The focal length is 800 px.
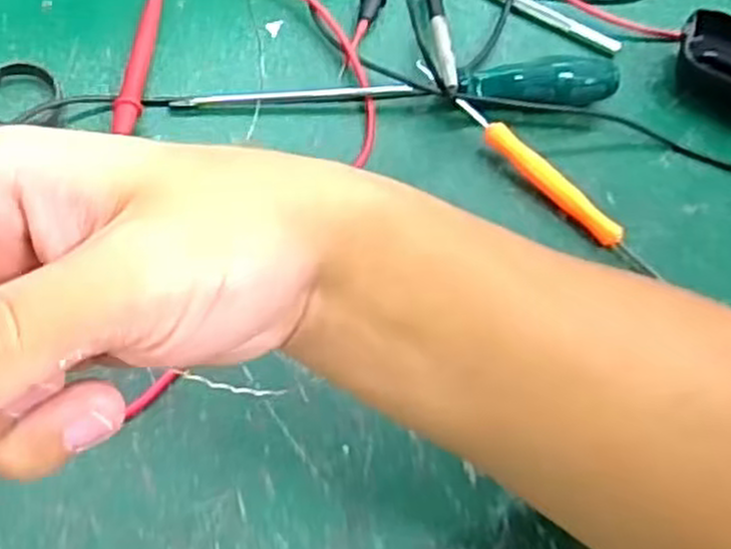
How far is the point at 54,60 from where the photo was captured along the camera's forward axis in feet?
1.30

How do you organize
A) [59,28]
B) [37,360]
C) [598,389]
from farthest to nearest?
[59,28]
[598,389]
[37,360]

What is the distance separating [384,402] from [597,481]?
6.7 cm

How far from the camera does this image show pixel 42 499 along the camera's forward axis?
303mm

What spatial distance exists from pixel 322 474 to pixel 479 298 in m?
0.13

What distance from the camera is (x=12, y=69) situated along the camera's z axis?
0.37m

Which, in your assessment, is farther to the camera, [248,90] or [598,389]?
[248,90]

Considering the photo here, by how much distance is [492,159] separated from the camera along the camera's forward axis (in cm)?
43.4

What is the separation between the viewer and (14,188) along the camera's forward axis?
0.17 meters

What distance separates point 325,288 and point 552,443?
0.09 metres

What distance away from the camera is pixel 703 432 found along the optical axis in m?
0.26

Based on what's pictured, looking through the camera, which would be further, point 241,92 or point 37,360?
point 241,92

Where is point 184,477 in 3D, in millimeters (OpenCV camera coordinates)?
(-73, 79, 324)

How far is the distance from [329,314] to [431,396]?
0.04m

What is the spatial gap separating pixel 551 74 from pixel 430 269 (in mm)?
244

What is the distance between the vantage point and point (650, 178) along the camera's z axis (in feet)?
1.49

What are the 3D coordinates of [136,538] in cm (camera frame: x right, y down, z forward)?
(-8.8, 9.8, 30.9)

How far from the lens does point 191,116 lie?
1.300 ft

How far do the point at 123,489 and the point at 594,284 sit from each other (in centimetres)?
18.6

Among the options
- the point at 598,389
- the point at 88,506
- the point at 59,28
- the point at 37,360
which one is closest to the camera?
the point at 37,360

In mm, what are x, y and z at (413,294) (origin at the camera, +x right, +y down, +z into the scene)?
(11, 4, 232)

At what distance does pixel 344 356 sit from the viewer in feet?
0.78

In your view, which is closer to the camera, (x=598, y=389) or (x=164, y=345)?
(x=164, y=345)
